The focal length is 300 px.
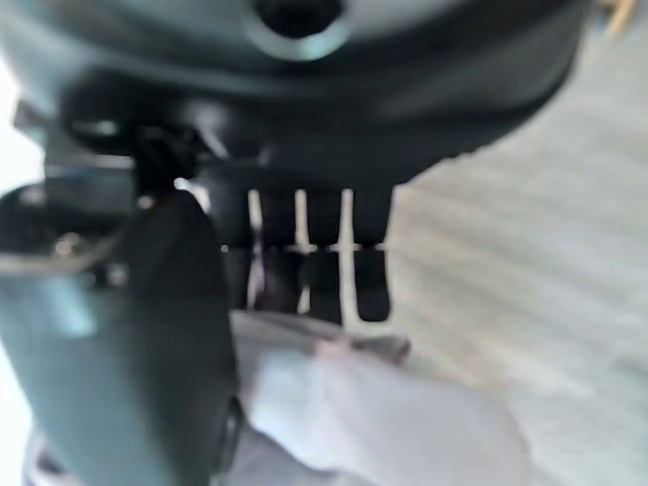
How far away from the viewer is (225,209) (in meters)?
0.100

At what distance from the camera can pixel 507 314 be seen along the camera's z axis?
553mm

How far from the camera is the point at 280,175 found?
0.246 ft

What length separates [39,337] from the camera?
4.9cm

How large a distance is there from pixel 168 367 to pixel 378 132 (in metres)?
0.063

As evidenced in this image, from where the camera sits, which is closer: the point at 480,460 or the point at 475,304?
the point at 480,460

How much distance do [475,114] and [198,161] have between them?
0.188 ft

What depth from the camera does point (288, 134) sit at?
0.203ft

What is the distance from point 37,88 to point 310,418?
0.311 feet

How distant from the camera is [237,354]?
88 mm

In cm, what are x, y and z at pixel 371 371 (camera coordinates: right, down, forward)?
(1.5, 3.6, 9.5)

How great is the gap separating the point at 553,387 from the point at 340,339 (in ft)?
1.871

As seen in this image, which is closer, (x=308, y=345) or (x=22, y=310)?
(x=22, y=310)

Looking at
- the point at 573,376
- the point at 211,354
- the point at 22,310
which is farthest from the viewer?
the point at 573,376

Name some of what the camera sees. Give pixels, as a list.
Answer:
- grey garment [385,414]

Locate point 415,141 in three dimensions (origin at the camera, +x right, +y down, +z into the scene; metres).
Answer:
(0.019, -0.023, 0.063)

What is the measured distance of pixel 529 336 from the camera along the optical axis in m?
0.530

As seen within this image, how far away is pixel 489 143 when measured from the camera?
2.61 inches
